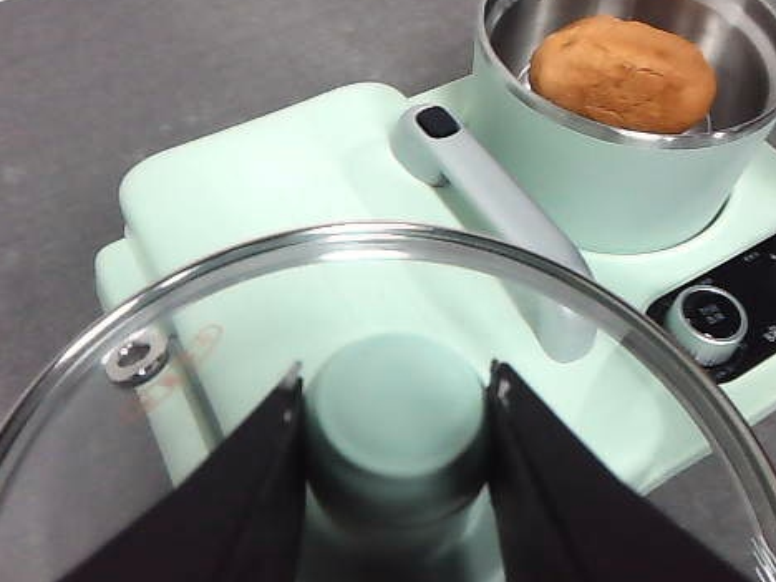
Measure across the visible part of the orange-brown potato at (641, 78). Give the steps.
Real span: about 8.9 cm
Endpoints: (539, 44), (712, 102)
Span in the image = sqrt((712 - 539)^2 + (102 - 44)^2) = 182 px
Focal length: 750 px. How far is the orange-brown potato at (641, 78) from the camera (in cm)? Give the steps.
Distance = focal length * real span / span in the image = 750 * 8.9 / 182 = 36.7 cm
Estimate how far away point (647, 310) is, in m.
0.374
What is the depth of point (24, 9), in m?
0.610
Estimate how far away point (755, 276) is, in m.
0.387
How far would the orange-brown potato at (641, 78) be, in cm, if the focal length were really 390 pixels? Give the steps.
Distance = focal length * real span / span in the image = 390 * 8.9 / 182 = 19.1 cm
